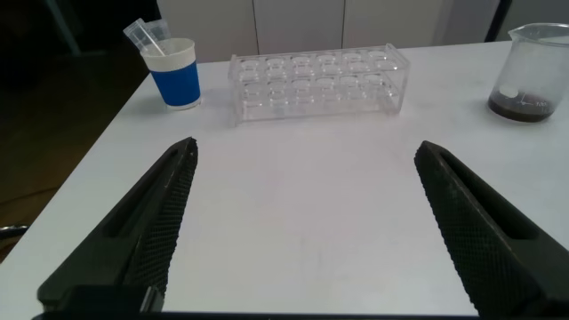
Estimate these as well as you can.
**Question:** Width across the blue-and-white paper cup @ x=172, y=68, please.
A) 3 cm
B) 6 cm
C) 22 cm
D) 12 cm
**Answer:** B

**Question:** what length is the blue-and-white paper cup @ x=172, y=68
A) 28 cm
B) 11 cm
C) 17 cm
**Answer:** B

